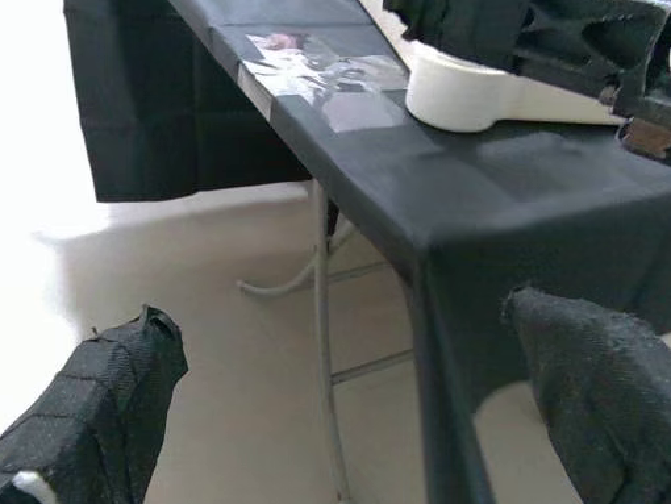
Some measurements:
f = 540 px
(1) From where this photo was taken, how far away is the spot at (105,123)? In millimeters, please. Format: JSON
Solution: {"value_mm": 887}
(2) Measure the spot at (565,157) to the spot at (420,290), straight line. In millimeters, please. Format: JSON
Solution: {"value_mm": 133}
(3) I'd like the distance from the camera to the spot at (280,112). In millimeters, please. Format: JSON
Solution: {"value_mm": 315}
(4) Give the range difference of the spot at (45,259) relative to the spot at (512,148). In millimeters, please. Format: JSON
Solution: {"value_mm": 786}
(5) If I drew a straight line from the spot at (45,259) to the spot at (105,123), how long would it be? In millimeters, please. Format: JSON
Solution: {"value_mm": 383}
(6) Find the distance between the spot at (565,157) and the camera. In millimeters, please. Format: JSON
Solution: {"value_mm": 305}
(7) What's the depth of the spot at (659,503) in this frame? In millimeters, please. Format: JSON
Solution: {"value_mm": 65}
(8) How long would a straight line from the spot at (512,148) to the spot at (659,503) be? In millimeters, please. Format: JSON
Solution: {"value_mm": 263}
